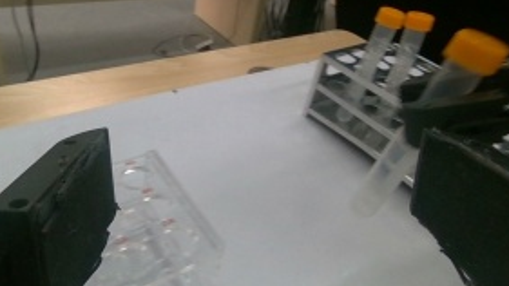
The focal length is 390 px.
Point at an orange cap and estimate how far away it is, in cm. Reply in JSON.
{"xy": [475, 49], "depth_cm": 15.7}
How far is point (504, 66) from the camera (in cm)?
17.3
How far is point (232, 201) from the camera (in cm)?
31.0
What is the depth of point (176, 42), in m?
2.081
